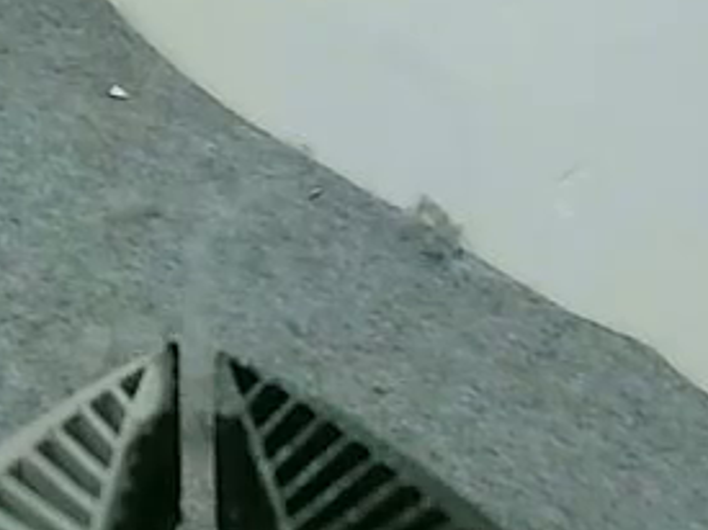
**Question:** So which is further, the spot at (462,81) or the spot at (629,466)? Use a full sentence.
**Answer:** Of the spot at (462,81) and the spot at (629,466), the one with the larger depth is the spot at (462,81).

**Question:** What's the camera's distance to the spot at (93,255)? Use a full sentence.
**Answer:** The photo places the spot at (93,255) at a depth of 33.2 centimeters.

**Question:** Say the depth of the spot at (562,163). Use a full sentence.
**Answer:** The depth of the spot at (562,163) is 50.1 centimeters.

**Question:** Report the depth value at the spot at (529,325). Use a full sentence.
**Answer:** In this image, the depth of the spot at (529,325) is roughly 40.7 centimeters.

